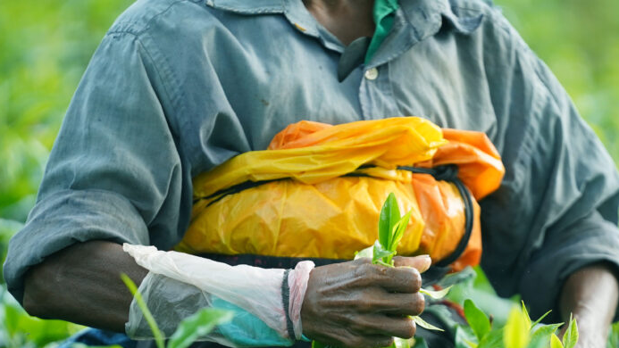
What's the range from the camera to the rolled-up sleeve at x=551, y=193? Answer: roughly 1.713 meters
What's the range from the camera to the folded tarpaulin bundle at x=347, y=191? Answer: roughly 1.521 meters
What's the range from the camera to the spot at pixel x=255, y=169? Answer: roughly 1.526 meters
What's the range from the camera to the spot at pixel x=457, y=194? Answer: roughly 1.616 meters
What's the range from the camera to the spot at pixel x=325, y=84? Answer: roughly 1.582 meters
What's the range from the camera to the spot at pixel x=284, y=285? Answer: roughly 1.409 meters
